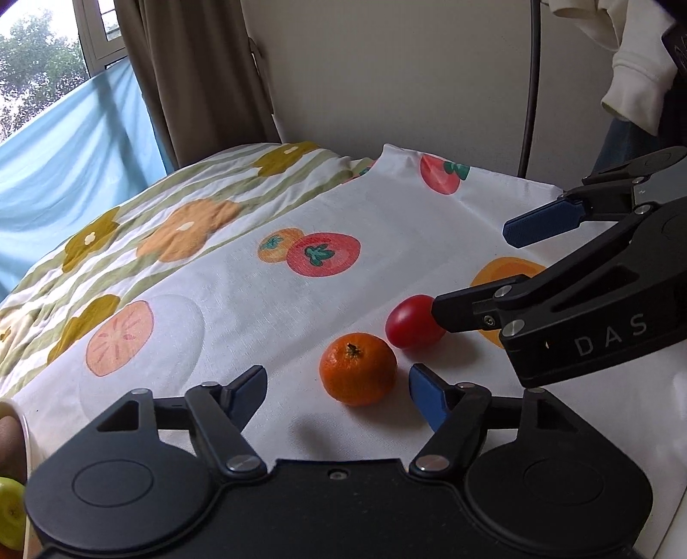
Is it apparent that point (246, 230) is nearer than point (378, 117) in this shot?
Yes

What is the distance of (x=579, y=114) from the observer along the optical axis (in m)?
0.429

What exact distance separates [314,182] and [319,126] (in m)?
0.528

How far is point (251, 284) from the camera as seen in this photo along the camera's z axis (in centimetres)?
24.7

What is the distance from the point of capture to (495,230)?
0.811ft

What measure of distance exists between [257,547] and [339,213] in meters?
0.291

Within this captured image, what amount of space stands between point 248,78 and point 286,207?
34.70 inches

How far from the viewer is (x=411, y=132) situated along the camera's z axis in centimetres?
81.9

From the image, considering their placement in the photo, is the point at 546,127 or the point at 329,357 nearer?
the point at 329,357

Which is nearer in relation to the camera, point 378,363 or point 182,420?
point 182,420

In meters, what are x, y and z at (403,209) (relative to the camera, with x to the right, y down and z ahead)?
(0.061, -0.084, 0.289)

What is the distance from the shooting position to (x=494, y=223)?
24.8cm

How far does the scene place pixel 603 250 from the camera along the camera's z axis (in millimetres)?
73

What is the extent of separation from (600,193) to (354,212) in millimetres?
220

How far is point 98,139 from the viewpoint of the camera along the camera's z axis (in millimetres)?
976

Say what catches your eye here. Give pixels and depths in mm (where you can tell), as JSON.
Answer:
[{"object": "white cloth", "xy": [241, 301], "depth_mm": 236}, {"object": "white garment", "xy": [631, 59]}, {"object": "brown curtain", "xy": [188, 77], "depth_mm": 972}, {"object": "striped floral quilt", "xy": [142, 206], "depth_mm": 880}, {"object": "window", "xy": [38, 56]}]

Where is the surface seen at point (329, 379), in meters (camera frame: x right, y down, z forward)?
(-0.004, 0.039, 0.153)

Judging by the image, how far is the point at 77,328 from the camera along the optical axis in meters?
0.527
